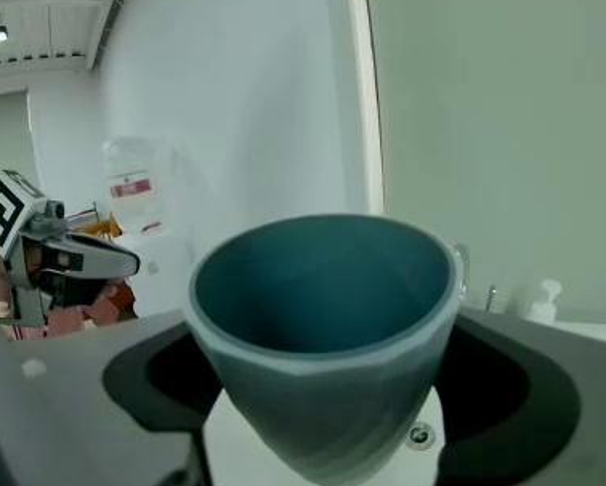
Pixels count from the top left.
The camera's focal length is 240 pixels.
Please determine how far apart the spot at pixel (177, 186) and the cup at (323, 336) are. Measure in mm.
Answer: about 1311 millimeters
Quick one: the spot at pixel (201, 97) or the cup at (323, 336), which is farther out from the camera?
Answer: the spot at pixel (201, 97)
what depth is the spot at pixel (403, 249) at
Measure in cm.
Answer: about 8.6 centimeters
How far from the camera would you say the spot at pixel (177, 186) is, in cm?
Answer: about 119.2 centimeters
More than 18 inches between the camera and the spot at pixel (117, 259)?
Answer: no
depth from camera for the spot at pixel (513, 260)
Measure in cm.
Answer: about 49.1 centimeters
